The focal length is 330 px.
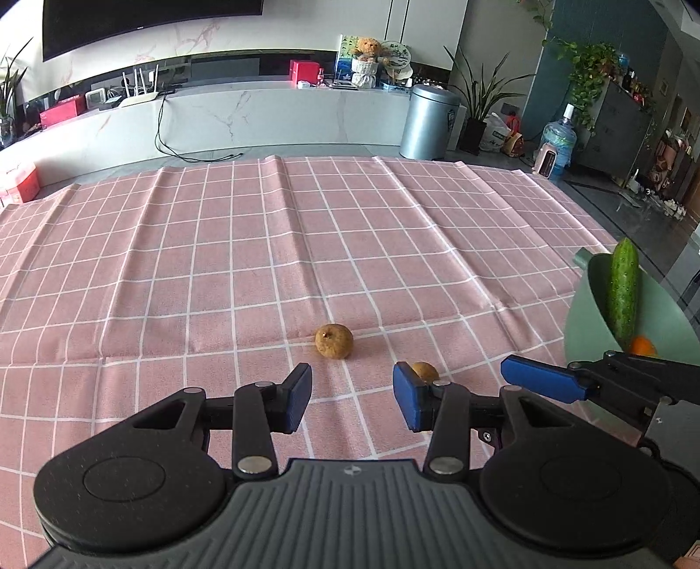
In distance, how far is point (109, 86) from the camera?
106.6 cm

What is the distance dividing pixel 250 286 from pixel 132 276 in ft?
0.393

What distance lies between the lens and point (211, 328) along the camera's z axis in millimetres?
233

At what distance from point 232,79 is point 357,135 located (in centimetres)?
74.2

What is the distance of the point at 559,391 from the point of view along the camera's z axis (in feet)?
0.453

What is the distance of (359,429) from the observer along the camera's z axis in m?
0.197

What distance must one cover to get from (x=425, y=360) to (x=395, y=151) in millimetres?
1595

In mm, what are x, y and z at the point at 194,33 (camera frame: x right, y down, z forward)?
(-775, -1274, 1080)

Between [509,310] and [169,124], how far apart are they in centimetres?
155.7

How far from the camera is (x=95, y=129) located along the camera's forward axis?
3.359ft

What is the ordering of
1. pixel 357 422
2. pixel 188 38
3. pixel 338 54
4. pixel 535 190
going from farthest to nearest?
pixel 338 54, pixel 188 38, pixel 535 190, pixel 357 422

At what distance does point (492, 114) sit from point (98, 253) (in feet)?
7.502

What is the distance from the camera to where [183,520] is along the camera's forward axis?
40 mm

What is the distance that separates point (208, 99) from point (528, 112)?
2212 mm

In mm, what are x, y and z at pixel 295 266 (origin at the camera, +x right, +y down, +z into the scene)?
(-51, -23, 292)

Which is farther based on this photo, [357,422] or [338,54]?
[338,54]

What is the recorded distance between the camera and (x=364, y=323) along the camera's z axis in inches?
10.15

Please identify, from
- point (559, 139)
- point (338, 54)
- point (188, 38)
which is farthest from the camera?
point (559, 139)

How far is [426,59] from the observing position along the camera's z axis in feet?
5.050

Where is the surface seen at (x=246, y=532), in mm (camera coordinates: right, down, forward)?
(-17, 39, 41)

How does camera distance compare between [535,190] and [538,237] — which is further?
[535,190]

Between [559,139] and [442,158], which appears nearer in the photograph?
[442,158]

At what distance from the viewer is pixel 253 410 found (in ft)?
0.276
